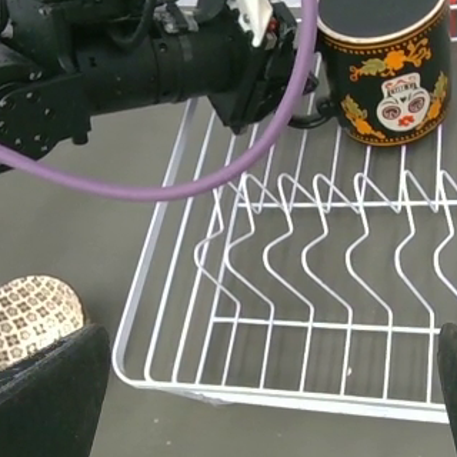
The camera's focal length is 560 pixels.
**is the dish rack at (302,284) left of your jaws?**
no

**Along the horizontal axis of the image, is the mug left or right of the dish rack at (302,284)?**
right

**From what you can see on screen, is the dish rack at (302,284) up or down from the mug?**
down

